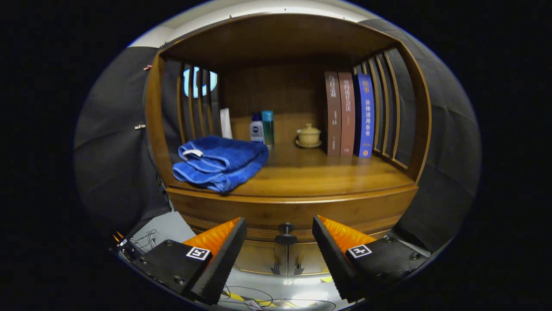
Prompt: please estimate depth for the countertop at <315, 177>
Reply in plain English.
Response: Relative to the camera, the countertop at <315, 177> sits at a depth of 10.2 in.

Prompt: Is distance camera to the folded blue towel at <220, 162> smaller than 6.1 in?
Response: No

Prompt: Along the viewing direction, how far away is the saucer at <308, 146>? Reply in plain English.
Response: The z-distance from the camera to the saucer at <308, 146> is 16.9 in.

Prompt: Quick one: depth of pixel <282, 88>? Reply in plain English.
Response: The photo places pixel <282, 88> at a depth of 17.7 in.

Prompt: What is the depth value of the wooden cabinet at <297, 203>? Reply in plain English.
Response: In camera coordinates, the wooden cabinet at <297, 203> has a depth of 7.6 in.

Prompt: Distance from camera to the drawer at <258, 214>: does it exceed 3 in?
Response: Yes

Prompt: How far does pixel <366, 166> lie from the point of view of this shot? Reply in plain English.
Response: Relative to the camera, pixel <366, 166> sits at a depth of 11.1 in.

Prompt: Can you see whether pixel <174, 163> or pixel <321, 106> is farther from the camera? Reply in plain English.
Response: Checking pixel <174, 163> against pixel <321, 106>, the farther from the camera turns out to be pixel <321, 106>.

